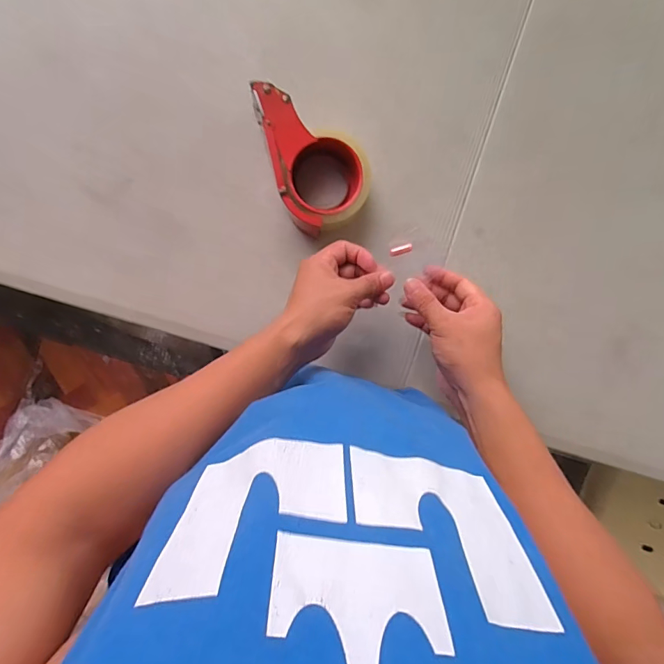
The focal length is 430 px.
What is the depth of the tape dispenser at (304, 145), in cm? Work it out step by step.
Opposite edges: (261, 81), (340, 225)
Physical span ≈ 18.1 cm
Span in the image = sqrt((340 - 261)^2 + (225 - 81)^2) = 164 px
Depth = focal length * physical span / span in the image = 430 * 18.1 / 164 = 47.5 cm
